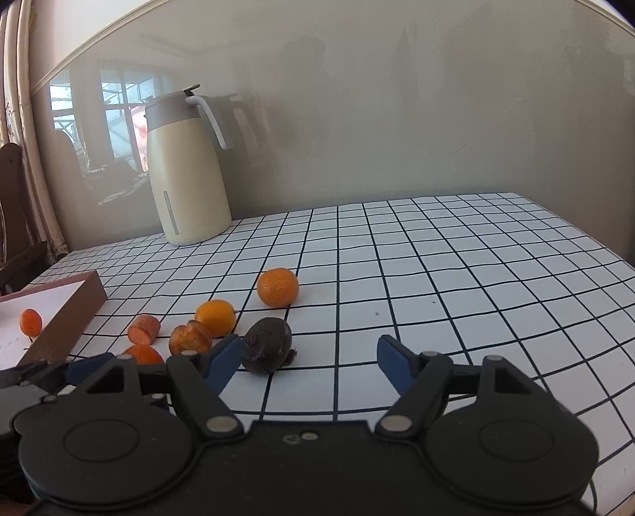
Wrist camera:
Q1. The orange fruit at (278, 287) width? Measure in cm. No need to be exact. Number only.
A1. 4

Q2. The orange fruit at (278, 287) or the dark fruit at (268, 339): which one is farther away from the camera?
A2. orange fruit

